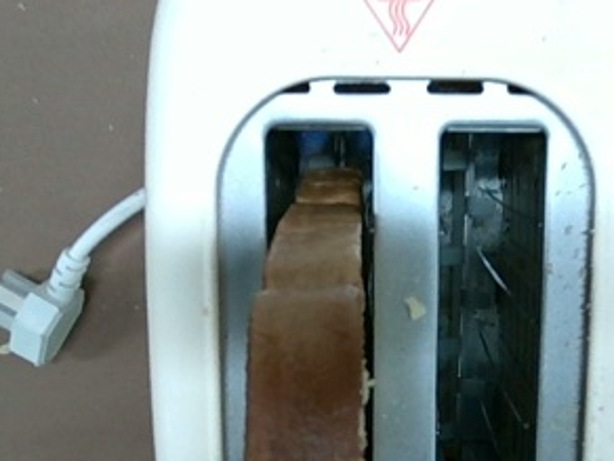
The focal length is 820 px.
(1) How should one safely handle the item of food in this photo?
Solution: Grip it gently by its exposed crust and lift it straight up, once the appliance is cool and unplugged.
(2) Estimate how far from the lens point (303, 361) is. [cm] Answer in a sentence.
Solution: I'd estimate 13.3 centimetres.
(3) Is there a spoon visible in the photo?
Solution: No, there is not.
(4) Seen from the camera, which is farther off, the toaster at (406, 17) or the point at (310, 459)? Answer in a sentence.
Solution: I'd go with the toaster.
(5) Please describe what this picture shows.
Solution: A white two-slot toaster is seen from above on a brown surface, with a slice of bread in the left slot and a white power plug lying beside it.
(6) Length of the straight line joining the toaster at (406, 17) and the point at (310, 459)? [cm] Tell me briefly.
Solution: Just about 10.5 centimetres.
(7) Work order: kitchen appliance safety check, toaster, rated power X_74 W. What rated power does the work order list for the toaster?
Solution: X_74 W
